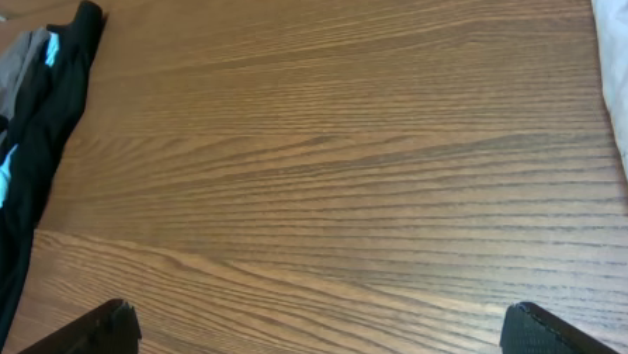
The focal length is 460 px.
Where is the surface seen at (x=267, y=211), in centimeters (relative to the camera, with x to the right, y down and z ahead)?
(-4.1, 3.0, 40.6)

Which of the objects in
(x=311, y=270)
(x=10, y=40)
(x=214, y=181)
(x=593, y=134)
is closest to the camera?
(x=593, y=134)

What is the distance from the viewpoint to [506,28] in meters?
0.352

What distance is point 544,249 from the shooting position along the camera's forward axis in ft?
0.947

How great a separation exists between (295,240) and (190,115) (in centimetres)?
20.9

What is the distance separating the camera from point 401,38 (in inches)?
15.71

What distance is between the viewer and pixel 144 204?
0.489 m

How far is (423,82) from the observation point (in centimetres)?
37.2

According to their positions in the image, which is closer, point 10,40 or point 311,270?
point 311,270

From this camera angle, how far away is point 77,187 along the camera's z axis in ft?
1.836

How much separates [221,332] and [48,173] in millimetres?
358

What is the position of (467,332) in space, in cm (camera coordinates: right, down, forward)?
(9.8, 9.9, 29.4)

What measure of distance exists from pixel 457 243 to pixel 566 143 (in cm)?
9.9

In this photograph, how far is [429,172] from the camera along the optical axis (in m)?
0.344

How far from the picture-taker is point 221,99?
48.8 centimetres

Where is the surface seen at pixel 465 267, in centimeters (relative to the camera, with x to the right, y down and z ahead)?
(10.2, 6.1, 30.8)

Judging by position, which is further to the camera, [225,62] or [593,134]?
[225,62]

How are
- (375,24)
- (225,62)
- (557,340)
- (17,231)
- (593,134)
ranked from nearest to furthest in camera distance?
1. (557,340)
2. (593,134)
3. (375,24)
4. (225,62)
5. (17,231)

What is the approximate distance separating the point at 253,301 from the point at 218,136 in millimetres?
176

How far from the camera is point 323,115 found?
412 mm

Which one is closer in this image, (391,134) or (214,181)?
(391,134)

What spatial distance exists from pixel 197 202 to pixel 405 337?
0.240 m

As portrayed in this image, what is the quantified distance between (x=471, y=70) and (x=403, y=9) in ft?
0.319
